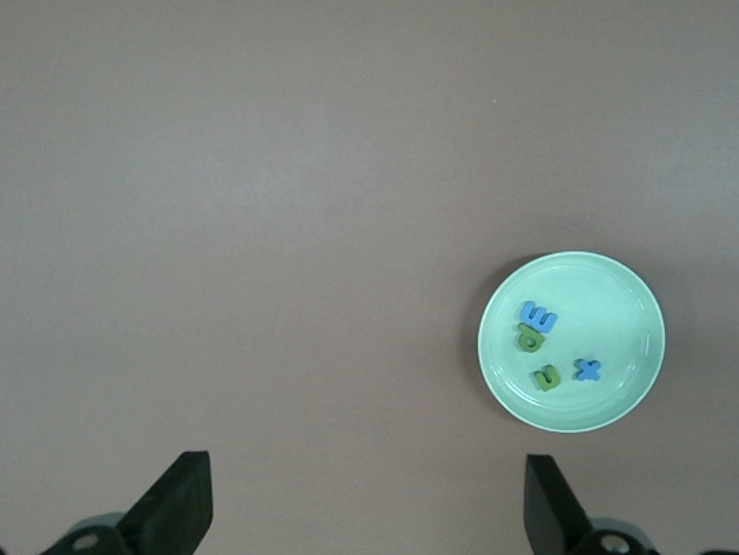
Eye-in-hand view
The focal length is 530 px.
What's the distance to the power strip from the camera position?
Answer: not found
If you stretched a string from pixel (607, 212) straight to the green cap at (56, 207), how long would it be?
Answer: no green cap in this image
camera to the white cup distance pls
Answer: can't see any white cup
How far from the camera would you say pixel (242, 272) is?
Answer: approx. 617 mm
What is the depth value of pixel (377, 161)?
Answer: approx. 585 mm
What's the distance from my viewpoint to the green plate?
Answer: approx. 569 mm
